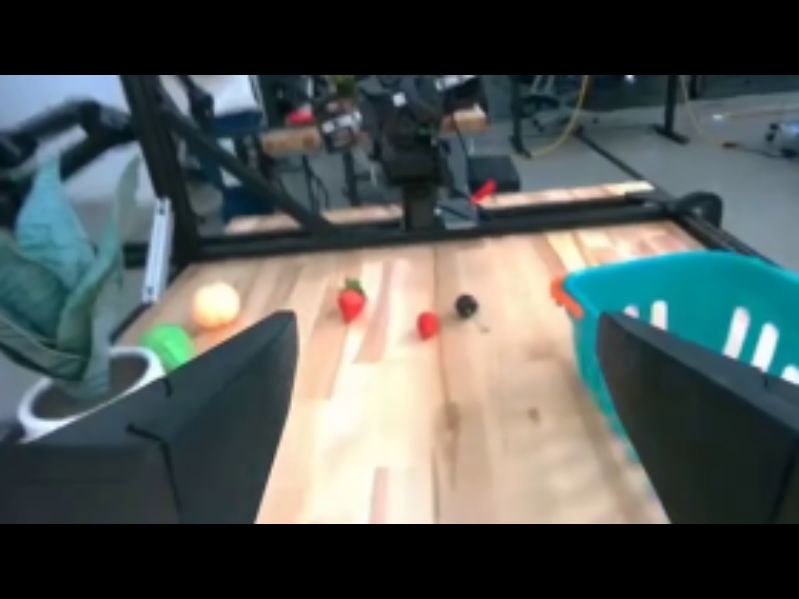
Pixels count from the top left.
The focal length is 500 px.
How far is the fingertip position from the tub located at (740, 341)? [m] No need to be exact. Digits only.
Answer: 0.40
